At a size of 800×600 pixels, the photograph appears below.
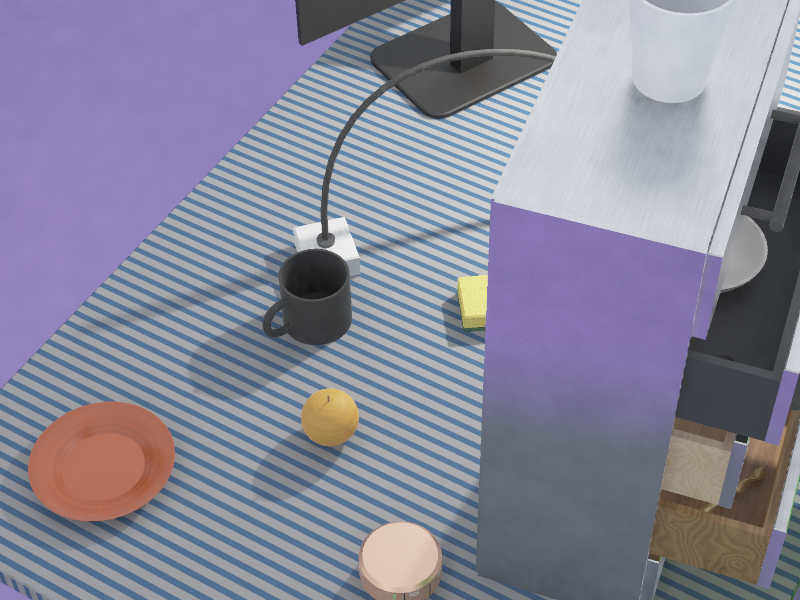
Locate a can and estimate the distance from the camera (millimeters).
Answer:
(400, 562), 1574 millimeters

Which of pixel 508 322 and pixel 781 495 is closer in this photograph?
pixel 508 322

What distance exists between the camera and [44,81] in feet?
10.584

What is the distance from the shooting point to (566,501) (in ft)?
4.760

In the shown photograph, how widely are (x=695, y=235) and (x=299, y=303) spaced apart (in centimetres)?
68.2

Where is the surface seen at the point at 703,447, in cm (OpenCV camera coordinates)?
(26.2, 12.7, 134.1)

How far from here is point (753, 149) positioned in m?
1.242

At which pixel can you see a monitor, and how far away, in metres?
[438, 40], 2.158 metres

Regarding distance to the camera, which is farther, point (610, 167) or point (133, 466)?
point (133, 466)

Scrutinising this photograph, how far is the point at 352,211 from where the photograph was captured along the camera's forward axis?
1954mm

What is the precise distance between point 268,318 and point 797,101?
0.804 m

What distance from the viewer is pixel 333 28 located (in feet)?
6.403

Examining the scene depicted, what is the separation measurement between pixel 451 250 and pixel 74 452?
519 mm

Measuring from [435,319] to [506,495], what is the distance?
0.396 metres

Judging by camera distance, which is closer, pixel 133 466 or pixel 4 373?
pixel 133 466

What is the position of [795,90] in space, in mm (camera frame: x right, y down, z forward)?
(533, -282, 2094)

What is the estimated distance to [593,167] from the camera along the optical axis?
4.000 ft

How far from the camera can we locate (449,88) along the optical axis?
82.34 inches

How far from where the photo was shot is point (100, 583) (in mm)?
1604
